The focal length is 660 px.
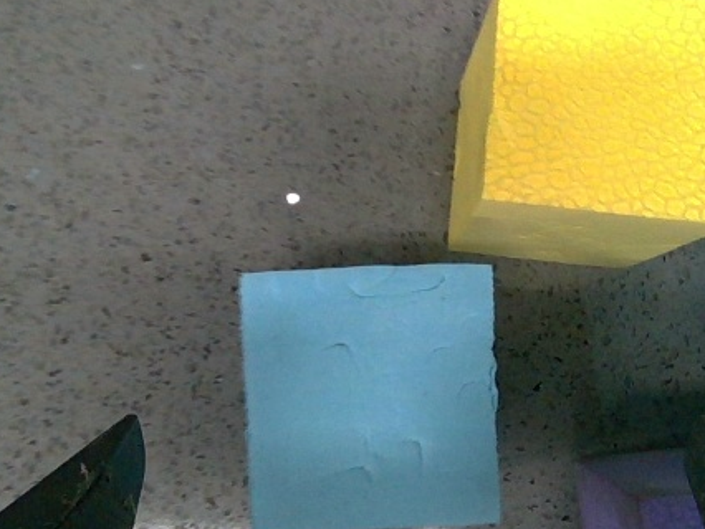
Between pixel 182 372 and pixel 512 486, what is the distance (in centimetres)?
10.8

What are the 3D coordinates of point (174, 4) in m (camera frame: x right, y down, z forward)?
(-0.061, -0.090, 0.229)

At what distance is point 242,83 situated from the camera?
224 mm

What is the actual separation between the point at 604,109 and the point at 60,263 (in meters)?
0.168

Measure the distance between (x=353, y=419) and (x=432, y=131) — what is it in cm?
10.9

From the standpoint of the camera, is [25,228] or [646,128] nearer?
[646,128]

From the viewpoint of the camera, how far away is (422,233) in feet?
0.698

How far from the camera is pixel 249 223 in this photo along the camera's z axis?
0.215 metres

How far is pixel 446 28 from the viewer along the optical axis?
22.5 cm

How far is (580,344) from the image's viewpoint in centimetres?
20.6

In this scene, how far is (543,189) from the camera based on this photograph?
0.151 meters

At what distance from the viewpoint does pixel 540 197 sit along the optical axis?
150 millimetres

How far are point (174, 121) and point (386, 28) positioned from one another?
0.256 ft

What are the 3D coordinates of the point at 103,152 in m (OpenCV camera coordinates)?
(-0.083, -0.037, 0.220)

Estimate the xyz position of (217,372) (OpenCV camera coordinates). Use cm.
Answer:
(-4.3, 3.4, 20.7)

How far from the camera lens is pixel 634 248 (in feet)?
0.596

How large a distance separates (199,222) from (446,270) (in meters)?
0.095

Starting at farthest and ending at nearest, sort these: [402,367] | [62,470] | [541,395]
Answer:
[541,395], [402,367], [62,470]

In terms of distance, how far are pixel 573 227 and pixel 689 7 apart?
0.058m

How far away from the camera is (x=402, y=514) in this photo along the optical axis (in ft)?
0.479

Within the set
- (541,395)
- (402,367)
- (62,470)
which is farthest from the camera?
(541,395)

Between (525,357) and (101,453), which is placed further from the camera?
(525,357)

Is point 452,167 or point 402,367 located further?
point 452,167
